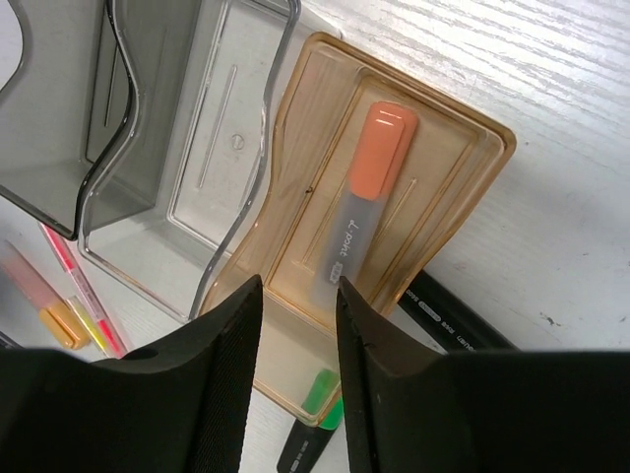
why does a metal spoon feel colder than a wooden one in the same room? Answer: Metal conducts heat away from your hand faster than wood does.
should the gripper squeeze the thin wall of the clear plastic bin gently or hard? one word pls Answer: Gently
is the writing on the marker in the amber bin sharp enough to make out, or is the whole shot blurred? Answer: The shot is reasonably sharp, and some of the lettering on that marker can be made out.
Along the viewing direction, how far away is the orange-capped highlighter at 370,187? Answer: 19.0 centimeters.
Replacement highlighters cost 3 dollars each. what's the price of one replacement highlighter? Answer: A replacement highlighter costs 3 dollars.
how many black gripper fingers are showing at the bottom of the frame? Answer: Two fingers
